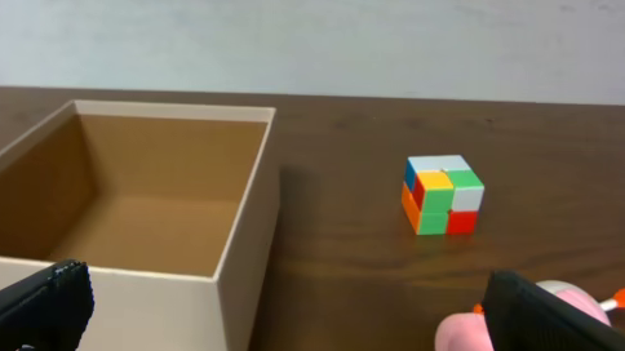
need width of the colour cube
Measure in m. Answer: 0.064 metres
